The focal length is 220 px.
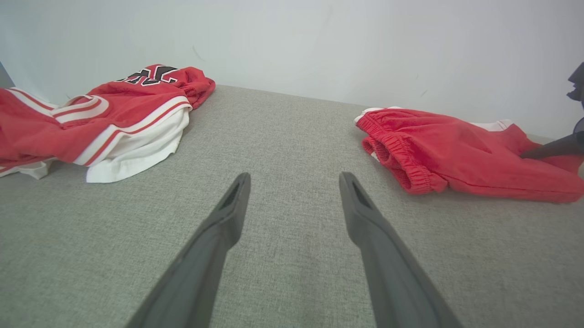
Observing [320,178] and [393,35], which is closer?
[320,178]

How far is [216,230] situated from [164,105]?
0.242m

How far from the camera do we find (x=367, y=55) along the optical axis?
0.502 meters

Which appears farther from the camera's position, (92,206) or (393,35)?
(393,35)

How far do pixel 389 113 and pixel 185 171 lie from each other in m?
0.235

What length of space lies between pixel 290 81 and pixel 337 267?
0.501 meters

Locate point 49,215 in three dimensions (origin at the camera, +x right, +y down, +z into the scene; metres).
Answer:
(-0.210, 0.036, 0.177)

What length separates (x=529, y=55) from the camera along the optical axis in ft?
1.488

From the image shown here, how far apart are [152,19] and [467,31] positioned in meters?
0.719

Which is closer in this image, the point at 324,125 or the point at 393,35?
the point at 324,125

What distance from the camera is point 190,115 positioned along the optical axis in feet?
1.015

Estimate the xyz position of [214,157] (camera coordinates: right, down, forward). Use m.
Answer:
(-0.085, -0.017, 0.237)

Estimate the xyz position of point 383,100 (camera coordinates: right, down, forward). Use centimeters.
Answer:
(22.9, -18.6, 55.7)

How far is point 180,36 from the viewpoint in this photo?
527 millimetres

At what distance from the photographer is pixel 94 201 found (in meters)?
0.189

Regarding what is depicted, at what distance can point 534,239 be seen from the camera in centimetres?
18.9

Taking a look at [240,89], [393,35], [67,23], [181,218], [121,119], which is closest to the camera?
[181,218]

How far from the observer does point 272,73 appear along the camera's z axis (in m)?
0.552

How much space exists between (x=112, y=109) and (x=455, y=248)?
0.385 m

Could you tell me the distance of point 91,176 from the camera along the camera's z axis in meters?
0.203

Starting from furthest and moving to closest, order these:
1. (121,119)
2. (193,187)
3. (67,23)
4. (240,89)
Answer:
(67,23) → (240,89) → (121,119) → (193,187)

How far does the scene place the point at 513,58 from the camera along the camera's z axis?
46.3 cm

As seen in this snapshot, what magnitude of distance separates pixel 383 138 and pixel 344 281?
0.147m
